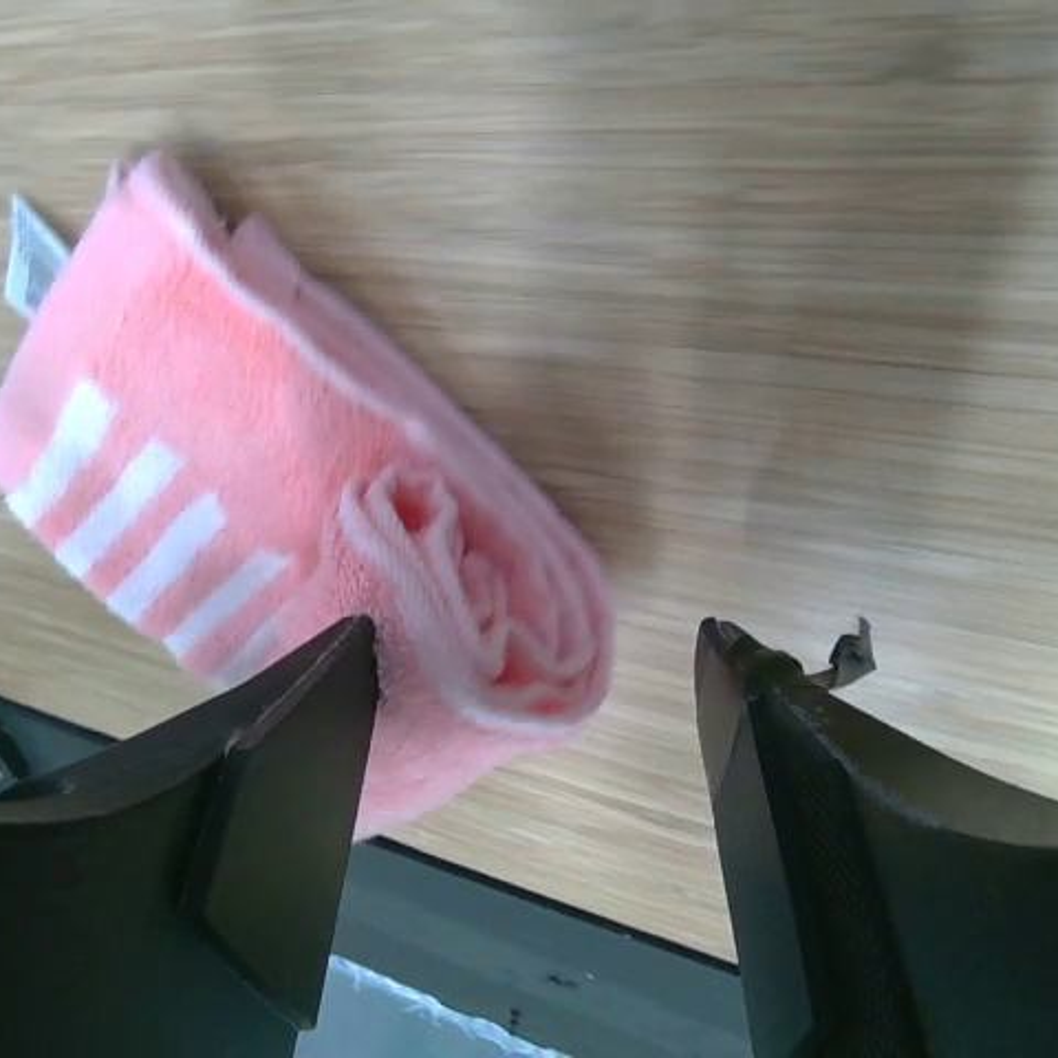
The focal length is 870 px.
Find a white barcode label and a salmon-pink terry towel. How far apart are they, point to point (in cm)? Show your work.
White barcode label: at (40, 252), depth ≈ 19.6 cm
Salmon-pink terry towel: at (221, 450), depth ≈ 18.0 cm
Gap in the image plane ≈ 6.8 cm
Depth gap = 19.6 - 18.0 = 1.6 cm
Straight-line distance = sqrt(gap in the image plane^2 + depth gap^2) = sqrt(6.8^2 + 1.6^2) = 7.0 cm
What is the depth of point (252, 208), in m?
0.166
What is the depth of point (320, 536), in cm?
17.6
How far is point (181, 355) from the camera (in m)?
0.170
